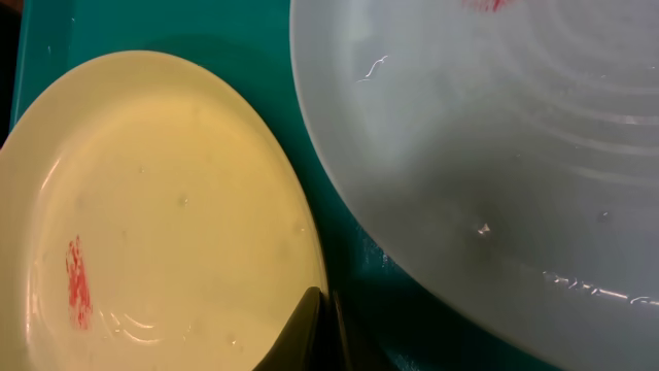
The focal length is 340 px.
> From where this photo was taken, how far away is point (638, 106)? Measure in centimetres. Format: JSON
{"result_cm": 8.4}
> Is point (265, 88) in front of point (569, 256), as seen from the camera? Format: JSON
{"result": false}
> Is point (58, 97) at less than 7 centimetres from the camera? Format: JSON
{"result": false}
> Need the farther of point (634, 273) and point (391, 86) from the camera. Format: JSON
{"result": "point (391, 86)"}
> How far from point (634, 273) is point (461, 319)? Measure in centimetres. Format: JSON
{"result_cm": 4.3}
> Give me the direct distance from point (569, 256) to point (265, 88). Measure in centimetres. Format: JSON
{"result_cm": 11.1}
> What's the camera depth reading for point (461, 319)? Measure in centimetres. Format: JSON
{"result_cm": 9.7}
